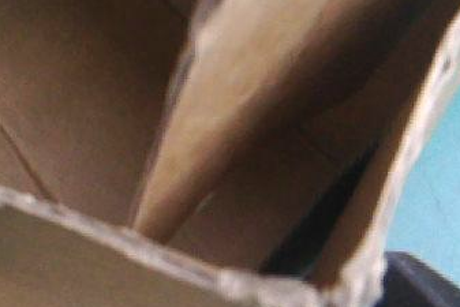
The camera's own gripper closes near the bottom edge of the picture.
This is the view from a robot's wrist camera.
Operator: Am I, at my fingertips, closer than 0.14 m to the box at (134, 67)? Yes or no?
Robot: No
